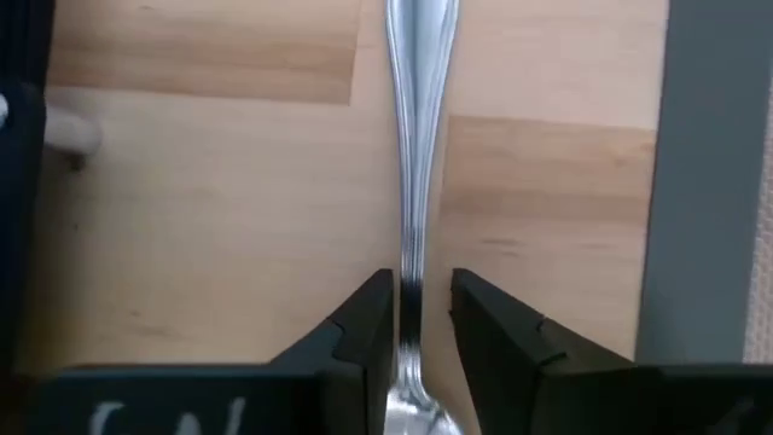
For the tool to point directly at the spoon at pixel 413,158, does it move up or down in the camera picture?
up
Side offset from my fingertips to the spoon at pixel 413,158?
left: 4 millimeters
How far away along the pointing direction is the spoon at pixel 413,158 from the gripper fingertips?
roughly 12 millimeters
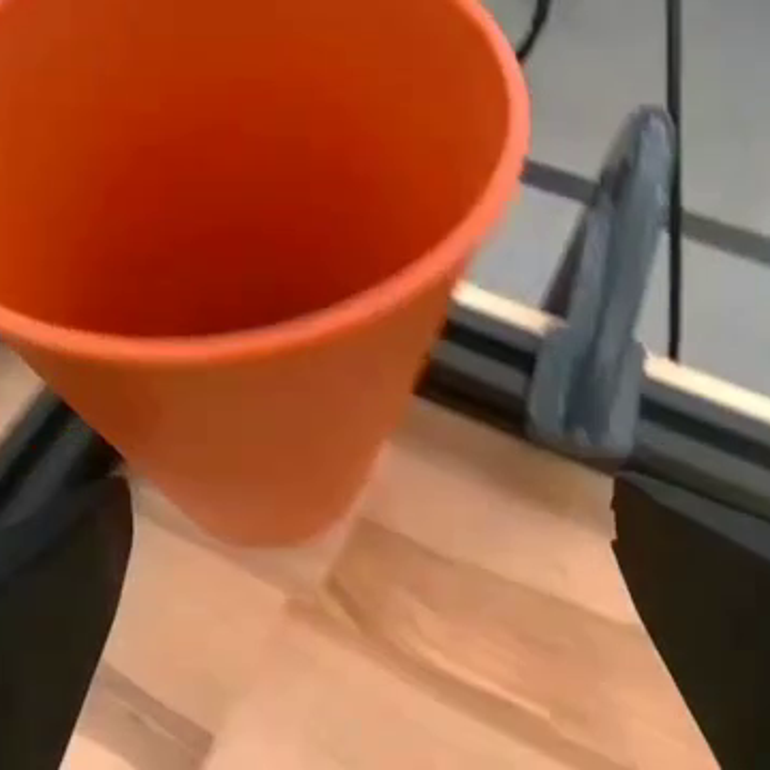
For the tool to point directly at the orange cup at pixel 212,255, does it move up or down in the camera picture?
up
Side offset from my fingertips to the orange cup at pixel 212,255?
left: 33 millimeters
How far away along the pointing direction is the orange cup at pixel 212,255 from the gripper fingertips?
roughly 55 millimeters
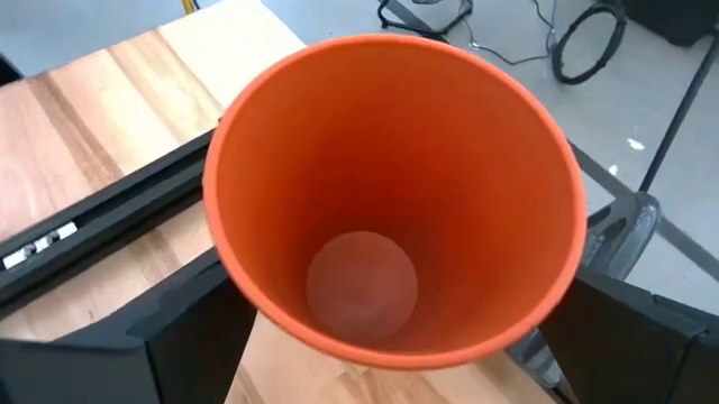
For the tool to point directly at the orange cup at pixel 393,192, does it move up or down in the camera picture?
up
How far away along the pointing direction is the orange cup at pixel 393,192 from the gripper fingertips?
roughly 31 millimeters
